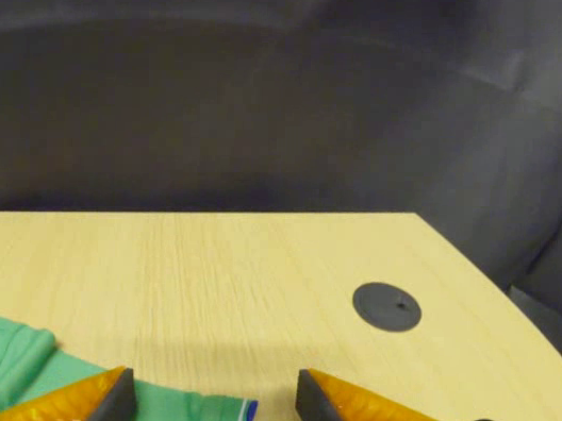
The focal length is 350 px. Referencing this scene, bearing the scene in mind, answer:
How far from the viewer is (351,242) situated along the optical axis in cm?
30.8

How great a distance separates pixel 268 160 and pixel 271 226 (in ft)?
0.245

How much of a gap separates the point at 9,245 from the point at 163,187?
0.155m

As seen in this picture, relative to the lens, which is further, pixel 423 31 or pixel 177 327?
pixel 423 31

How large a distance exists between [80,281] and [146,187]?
0.436ft

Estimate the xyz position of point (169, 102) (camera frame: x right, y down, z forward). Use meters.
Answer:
(-0.090, -0.104, 0.264)

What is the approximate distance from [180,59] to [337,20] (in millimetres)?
149

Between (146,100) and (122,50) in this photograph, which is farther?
(146,100)

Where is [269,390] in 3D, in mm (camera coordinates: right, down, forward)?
(-2, 107, 158)

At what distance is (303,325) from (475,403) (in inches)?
5.44

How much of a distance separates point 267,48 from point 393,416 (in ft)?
0.970

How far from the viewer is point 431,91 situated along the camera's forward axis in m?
0.337

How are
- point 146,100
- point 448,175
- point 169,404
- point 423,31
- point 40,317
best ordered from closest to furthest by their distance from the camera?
point 169,404 < point 40,317 < point 146,100 < point 423,31 < point 448,175

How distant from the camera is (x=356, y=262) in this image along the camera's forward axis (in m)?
0.282

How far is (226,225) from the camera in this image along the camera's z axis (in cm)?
29.5

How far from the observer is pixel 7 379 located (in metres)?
0.114

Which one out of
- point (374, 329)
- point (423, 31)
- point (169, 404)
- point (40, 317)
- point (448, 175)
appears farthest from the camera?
point (448, 175)

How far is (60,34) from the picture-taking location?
0.192m

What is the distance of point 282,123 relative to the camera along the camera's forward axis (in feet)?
1.019

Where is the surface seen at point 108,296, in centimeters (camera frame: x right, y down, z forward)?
(-10.9, 6.2, 19.2)

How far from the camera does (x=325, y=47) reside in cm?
27.9

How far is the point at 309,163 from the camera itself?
34.5 centimetres

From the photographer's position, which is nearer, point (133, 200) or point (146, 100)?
point (146, 100)
